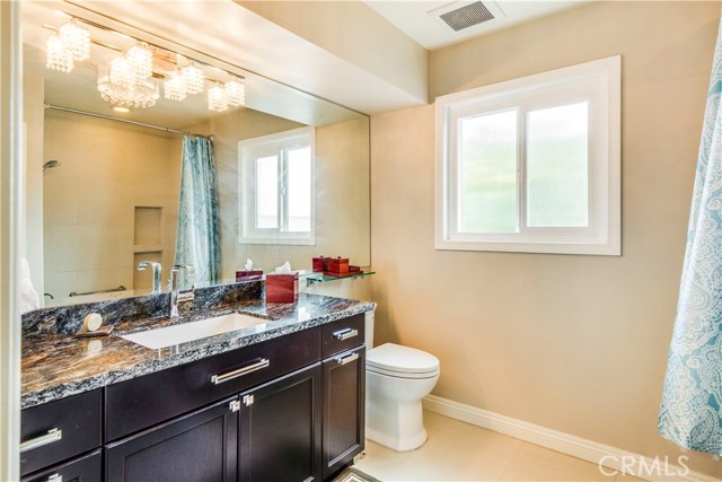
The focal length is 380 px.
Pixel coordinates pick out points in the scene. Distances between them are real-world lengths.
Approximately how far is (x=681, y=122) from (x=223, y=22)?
215 cm

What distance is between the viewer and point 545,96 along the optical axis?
7.30 ft

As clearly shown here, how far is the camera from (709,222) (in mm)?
1489

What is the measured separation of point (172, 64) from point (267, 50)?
446mm

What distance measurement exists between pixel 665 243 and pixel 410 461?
1741 millimetres

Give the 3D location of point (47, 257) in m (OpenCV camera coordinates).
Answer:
(-1.20, 0.06, 1.44)

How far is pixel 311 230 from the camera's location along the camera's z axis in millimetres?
2586

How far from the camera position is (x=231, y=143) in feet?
6.89

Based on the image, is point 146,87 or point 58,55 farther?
point 146,87

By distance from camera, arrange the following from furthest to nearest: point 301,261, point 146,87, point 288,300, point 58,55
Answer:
1. point 301,261
2. point 288,300
3. point 146,87
4. point 58,55

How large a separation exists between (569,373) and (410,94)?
194cm

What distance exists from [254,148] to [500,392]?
2.14 m

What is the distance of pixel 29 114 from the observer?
4.51 feet

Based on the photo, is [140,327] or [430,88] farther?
[430,88]

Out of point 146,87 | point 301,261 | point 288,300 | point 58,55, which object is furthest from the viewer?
point 301,261

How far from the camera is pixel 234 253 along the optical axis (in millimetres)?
2111

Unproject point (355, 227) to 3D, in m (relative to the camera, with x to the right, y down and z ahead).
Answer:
(-0.04, -0.10, 2.82)

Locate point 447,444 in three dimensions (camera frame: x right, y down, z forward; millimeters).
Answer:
(516, 1214, 2246)

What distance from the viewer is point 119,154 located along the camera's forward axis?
1648mm

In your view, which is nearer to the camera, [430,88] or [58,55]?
[58,55]

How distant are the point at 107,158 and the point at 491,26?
7.24 feet

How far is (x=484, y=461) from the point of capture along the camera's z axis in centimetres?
208

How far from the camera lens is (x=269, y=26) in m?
1.58
